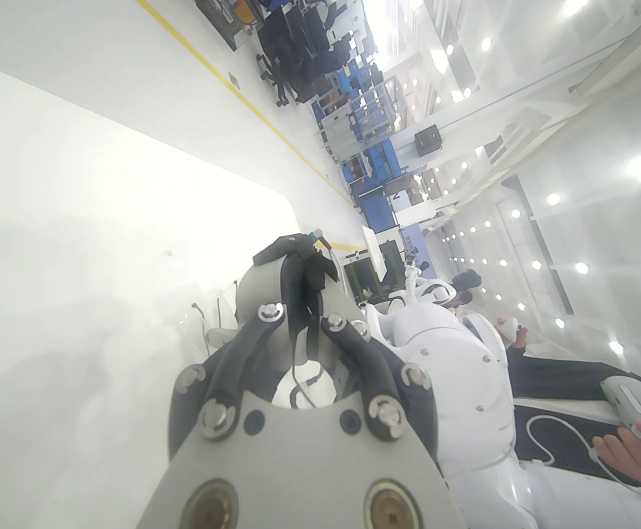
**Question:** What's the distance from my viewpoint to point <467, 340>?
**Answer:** approx. 18.5 centimeters

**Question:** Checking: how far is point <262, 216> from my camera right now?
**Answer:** approx. 56.4 centimeters

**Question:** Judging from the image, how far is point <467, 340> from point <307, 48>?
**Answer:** approx. 417.1 centimeters

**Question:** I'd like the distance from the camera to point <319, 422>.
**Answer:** approx. 6.0 centimeters

